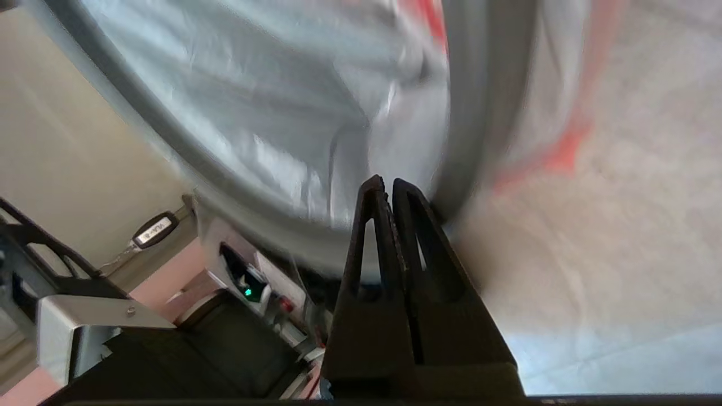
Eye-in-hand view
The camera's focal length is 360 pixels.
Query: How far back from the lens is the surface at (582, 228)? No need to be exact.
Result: Around 41 cm.
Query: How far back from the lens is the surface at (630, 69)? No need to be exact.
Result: Around 28 cm.
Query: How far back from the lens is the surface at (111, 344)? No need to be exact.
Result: Around 39 cm.
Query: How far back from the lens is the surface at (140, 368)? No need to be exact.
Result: Around 38 cm.
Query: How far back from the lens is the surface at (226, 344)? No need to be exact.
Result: Around 46 cm.
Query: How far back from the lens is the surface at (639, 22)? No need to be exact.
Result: Around 26 cm.
